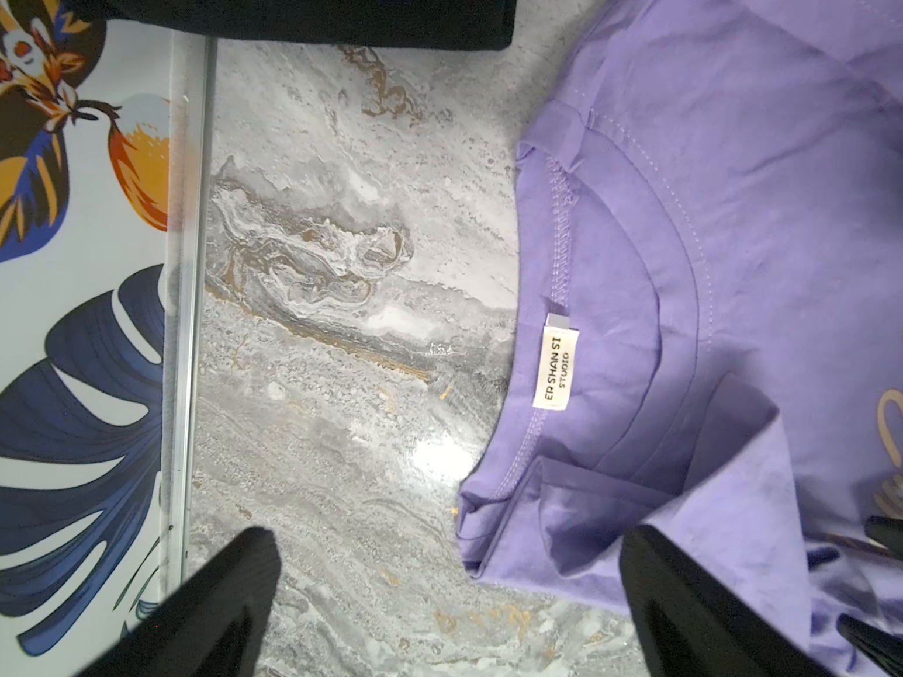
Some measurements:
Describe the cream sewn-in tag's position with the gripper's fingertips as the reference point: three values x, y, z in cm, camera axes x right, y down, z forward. (5.4, -4.7, 9.7)
